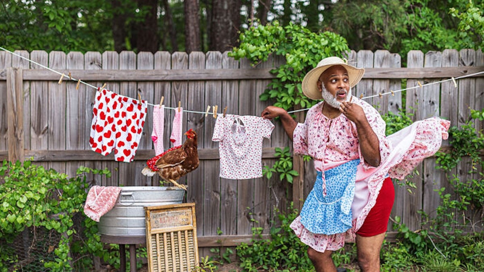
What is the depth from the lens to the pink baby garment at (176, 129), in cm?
411.7
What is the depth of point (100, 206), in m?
3.555
